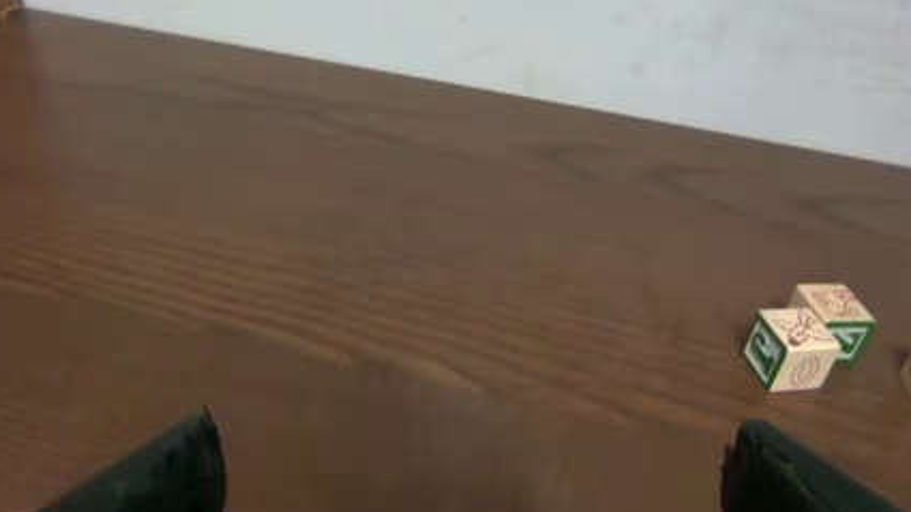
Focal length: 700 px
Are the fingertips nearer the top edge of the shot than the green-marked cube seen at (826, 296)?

No.

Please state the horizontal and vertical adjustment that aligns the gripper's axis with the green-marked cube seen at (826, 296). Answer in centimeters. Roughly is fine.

18 cm to the right and 13 cm down.

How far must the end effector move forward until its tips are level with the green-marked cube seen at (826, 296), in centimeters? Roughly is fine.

Approx. 24 cm.

